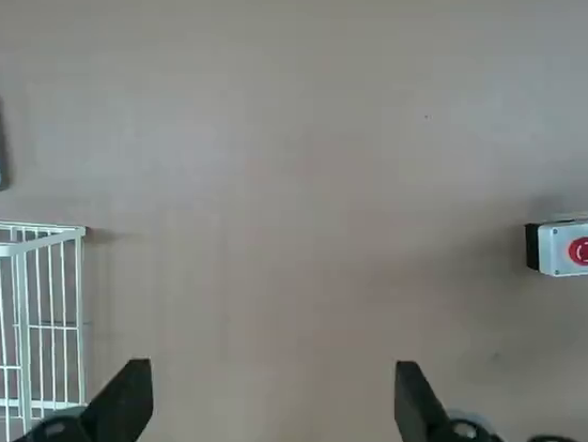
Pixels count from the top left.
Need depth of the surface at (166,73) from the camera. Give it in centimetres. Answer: Maybe 61.4 centimetres.
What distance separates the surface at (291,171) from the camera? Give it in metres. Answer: I'd estimate 0.626 metres.
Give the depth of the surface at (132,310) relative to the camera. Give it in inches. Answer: The camera is 25.8 inches from the surface at (132,310).
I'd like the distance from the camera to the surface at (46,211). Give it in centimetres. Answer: I'd say 64.0 centimetres.
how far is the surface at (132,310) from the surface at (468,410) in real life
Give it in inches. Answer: It comes to 22.3 inches.
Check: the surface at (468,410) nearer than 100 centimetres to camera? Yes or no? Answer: yes
